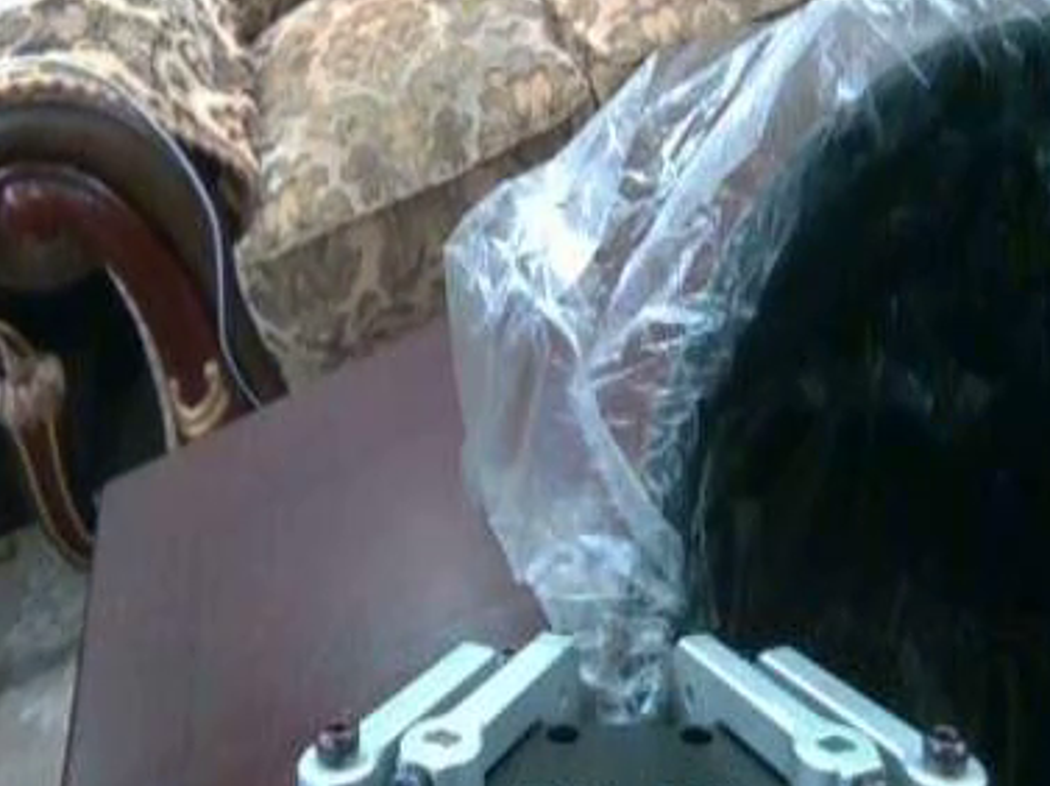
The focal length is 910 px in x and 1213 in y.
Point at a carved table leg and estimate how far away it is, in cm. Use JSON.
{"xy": [29, 394], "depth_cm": 128.4}
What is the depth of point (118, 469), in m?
1.45
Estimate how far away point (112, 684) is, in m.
0.71
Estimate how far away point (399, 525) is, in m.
0.75
